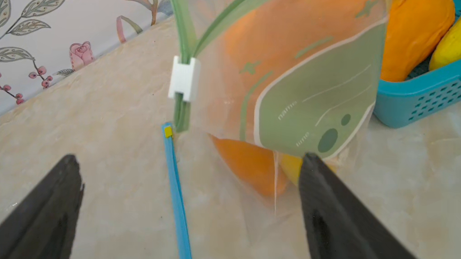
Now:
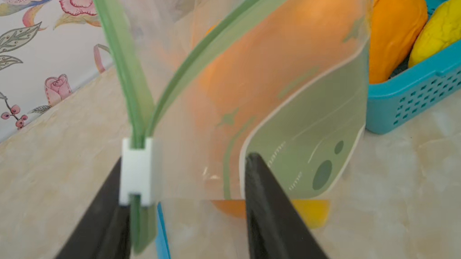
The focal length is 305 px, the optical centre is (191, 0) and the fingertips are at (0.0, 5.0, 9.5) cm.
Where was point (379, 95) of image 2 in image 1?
[398, 93]
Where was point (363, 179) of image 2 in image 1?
[373, 168]
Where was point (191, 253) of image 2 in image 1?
[204, 217]
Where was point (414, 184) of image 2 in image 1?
[423, 178]
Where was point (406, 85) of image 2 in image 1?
[427, 86]
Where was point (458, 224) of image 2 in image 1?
out of view
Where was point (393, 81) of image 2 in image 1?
[414, 81]
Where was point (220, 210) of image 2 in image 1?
[233, 175]
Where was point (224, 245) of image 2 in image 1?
[235, 214]
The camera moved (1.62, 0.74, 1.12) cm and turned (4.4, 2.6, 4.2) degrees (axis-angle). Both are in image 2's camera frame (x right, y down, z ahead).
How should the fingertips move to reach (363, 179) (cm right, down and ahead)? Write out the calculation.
Same point in image 1: (373, 168)
Lens distortion: small, but non-square pixels can throw off triangulation
Depth ≈ 27.5 cm
Right of the camera ≈ 15.6 cm
Down from the camera ≈ 15.2 cm
Offset = (right, down, depth) − fingertips = (15.6, 15.2, 27.5) − (0.0, 5.0, 9.5) = (15.6, 10.2, 18.0) cm
Is that point where the fingertips would close? no
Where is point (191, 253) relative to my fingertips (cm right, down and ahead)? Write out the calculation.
Same point in image 1: (204, 217)
Lens distortion: small
Corrected for the turn = (204, 217) rotated by (-4.4, -2.6, -4.2) degrees = (208, 253)
Shift in x = 208 − 191 = 17 px
Pixels from centre = 208 − 191 = 17 px
Depth = (focal length × move right − pixels from centre × move ahead) ÷ shift = (305 × 1.62 − 17 × 1.12) ÷ 17 = (494.1 − 19.04) ÷ 17 = 475.06 ÷ 17 = 27.9 cm
Right of the camera ≈ 0.0 cm
Down from the camera ≈ 21.8 cm
Offset = (right, down, depth) − fingertips = (0.0, 21.8, 27.9) − (0.0, 5.0, 9.5) = (0.0, 16.8, 18.4) cm
Is that point where the fingertips would close? no
